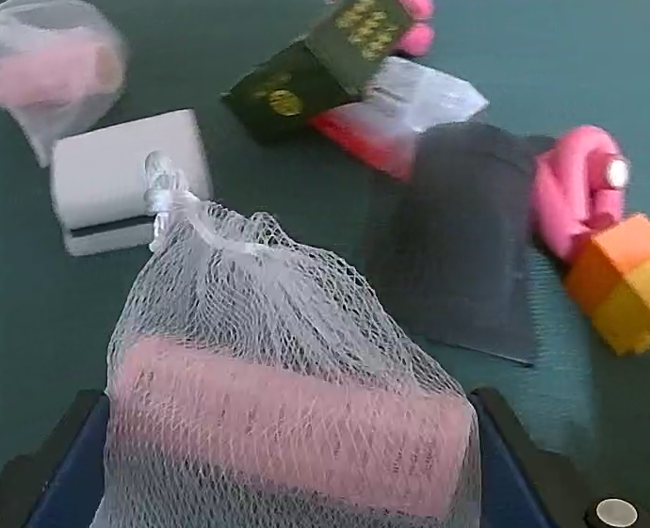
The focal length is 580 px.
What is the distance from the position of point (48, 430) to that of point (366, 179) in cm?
16.6

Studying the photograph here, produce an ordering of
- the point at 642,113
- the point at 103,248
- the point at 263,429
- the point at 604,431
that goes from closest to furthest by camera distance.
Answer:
the point at 263,429 < the point at 604,431 < the point at 103,248 < the point at 642,113

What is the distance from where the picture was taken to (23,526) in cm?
6.8

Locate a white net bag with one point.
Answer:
(281, 429)

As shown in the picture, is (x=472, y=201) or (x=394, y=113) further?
(x=394, y=113)

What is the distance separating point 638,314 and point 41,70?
27.1 centimetres

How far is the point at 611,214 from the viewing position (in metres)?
0.230

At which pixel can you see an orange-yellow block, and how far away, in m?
[634, 283], 0.189 m

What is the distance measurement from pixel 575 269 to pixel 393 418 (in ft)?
0.457

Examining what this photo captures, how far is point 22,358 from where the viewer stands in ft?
0.644

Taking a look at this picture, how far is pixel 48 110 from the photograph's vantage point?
0.795ft

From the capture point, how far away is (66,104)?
242mm

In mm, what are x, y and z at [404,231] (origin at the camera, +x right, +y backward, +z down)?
(28, -206, -12)

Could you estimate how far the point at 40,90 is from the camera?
0.786 ft

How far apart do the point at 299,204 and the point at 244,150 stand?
0.139 ft

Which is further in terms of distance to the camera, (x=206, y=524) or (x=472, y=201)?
(x=472, y=201)

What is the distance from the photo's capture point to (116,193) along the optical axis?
0.680 feet

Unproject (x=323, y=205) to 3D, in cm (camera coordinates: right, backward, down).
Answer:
(-0.1, -24.5, -2.5)

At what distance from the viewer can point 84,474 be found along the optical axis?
9.1 centimetres
